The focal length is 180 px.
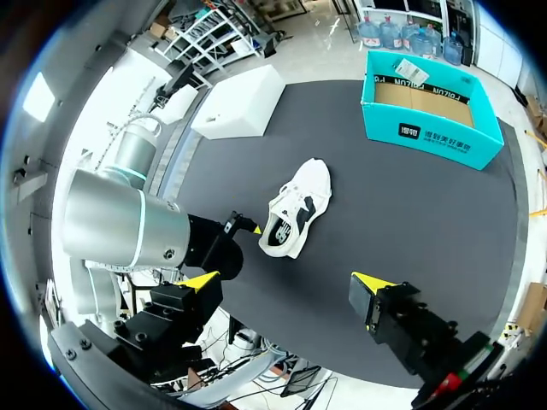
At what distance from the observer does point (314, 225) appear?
0.488 meters

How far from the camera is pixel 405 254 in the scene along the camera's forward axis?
362 millimetres

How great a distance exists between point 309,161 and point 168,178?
3.691ft

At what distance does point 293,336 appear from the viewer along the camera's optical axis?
0.432 m

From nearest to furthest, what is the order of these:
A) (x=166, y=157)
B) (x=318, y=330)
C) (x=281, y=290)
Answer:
(x=318, y=330), (x=281, y=290), (x=166, y=157)

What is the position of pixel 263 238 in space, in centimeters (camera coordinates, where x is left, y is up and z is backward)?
(5.8, -7.3, -45.2)

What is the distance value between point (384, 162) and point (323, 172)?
0.586 feet

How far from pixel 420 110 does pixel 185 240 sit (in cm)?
69.8

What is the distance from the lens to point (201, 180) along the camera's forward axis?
0.782 m

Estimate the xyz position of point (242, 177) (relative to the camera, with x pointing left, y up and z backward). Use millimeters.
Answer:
(166, 125, -655)

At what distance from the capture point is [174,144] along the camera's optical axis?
1102mm

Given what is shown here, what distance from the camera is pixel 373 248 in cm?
40.3

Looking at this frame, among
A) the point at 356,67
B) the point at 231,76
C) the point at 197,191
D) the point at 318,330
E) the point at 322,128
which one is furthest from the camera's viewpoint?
the point at 231,76

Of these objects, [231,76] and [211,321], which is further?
[231,76]

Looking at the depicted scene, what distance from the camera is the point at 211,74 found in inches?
128.87

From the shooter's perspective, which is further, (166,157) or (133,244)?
(166,157)

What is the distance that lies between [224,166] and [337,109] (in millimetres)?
507

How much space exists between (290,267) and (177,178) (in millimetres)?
864

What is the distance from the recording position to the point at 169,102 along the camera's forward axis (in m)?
1.224

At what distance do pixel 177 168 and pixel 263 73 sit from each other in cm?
76.6

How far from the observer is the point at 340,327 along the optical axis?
0.386m

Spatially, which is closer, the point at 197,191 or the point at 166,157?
the point at 197,191

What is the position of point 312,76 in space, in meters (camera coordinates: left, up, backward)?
(-0.319, 1.639, -1.736)
